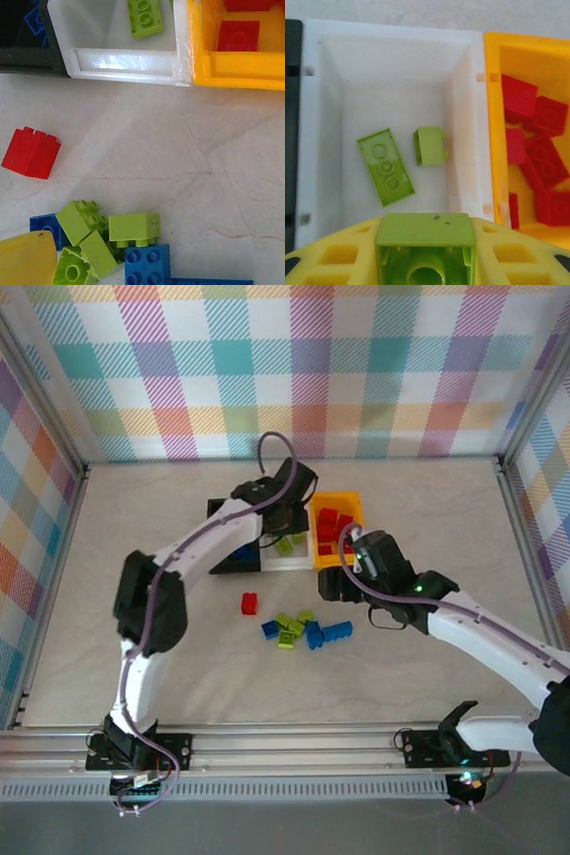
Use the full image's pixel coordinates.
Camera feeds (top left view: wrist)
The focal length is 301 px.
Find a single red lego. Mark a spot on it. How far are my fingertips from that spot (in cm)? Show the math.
Where the fingertips would meet: at (169, 245), depth ~ 9.3 cm
Single red lego: at (31, 152), depth ~ 27.3 cm
Ahead = object depth - fingertip depth = 27.3 - 9.3 = 18.0 cm
Right of the fingertips ~ -12.3 cm
Down from the fingertips ~ -1.7 cm
Total distance = sqrt(ahead**2 + right**2 + down**2) = sqrt(18.0**2 + (-12.3)**2 + (-1.7)**2) = 21.9 cm
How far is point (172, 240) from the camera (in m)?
0.25
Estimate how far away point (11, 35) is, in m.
0.35
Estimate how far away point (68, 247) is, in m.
0.25
